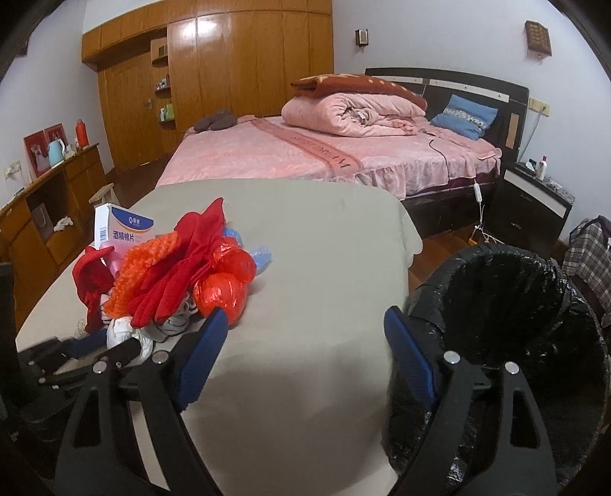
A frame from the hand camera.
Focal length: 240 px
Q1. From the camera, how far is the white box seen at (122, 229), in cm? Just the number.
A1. 21.6

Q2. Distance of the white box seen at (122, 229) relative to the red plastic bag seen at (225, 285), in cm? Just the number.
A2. 16.5

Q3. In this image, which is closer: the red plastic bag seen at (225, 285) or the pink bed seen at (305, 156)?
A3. red plastic bag

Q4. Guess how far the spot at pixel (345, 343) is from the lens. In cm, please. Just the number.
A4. 18.8

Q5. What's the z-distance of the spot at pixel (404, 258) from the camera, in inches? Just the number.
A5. 11.1

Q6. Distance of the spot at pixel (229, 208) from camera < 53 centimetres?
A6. Yes

